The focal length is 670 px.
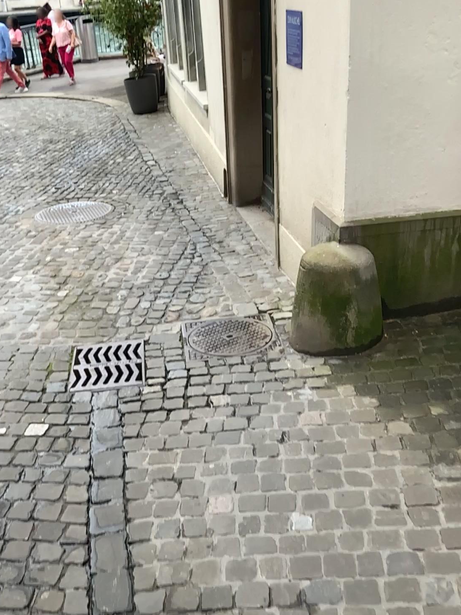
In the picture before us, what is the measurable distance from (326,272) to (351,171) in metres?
0.49

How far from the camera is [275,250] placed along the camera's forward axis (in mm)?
4839

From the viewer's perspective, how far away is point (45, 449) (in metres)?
2.73

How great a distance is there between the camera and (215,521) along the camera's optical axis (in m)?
2.24

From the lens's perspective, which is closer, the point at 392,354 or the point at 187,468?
the point at 187,468

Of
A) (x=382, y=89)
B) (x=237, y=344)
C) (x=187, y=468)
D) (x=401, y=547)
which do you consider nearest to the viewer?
(x=401, y=547)

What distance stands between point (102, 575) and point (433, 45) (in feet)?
8.42

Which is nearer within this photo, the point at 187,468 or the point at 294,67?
the point at 187,468

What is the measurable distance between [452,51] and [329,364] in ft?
4.94

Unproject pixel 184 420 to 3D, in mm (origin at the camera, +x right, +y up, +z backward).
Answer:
(-199, -488, -2878)

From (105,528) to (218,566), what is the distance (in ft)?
1.49

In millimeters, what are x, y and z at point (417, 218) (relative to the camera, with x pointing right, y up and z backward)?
(927, 438, -3390)

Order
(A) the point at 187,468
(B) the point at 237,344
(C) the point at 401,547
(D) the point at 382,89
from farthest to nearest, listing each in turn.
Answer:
(B) the point at 237,344 → (D) the point at 382,89 → (A) the point at 187,468 → (C) the point at 401,547

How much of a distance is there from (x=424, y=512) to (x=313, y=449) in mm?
519

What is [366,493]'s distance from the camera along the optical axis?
231cm

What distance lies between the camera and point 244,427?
279 cm

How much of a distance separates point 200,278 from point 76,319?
0.91m

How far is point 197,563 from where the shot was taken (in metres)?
2.06

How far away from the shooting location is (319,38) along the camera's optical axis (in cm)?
328

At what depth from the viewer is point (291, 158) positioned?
3.92 m

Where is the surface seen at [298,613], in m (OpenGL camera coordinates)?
(0.19, -0.85, -1.85)

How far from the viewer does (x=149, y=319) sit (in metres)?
3.92
